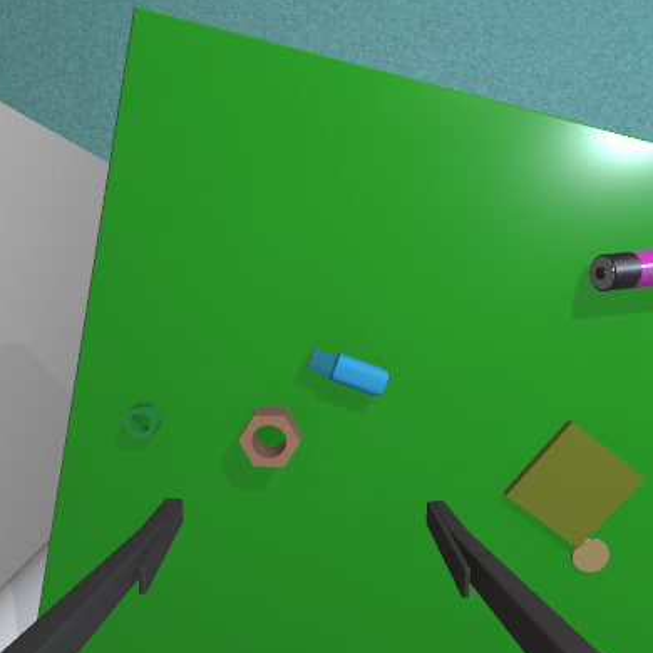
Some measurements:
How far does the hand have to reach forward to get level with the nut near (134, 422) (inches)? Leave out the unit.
3.8

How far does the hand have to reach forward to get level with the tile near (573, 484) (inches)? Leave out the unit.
3.7

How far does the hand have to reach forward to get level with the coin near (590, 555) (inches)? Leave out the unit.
3.8

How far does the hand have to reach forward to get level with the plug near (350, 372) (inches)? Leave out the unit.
3.4

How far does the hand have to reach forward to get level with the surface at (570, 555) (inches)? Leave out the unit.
3.9

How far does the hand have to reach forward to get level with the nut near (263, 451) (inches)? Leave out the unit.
3.6

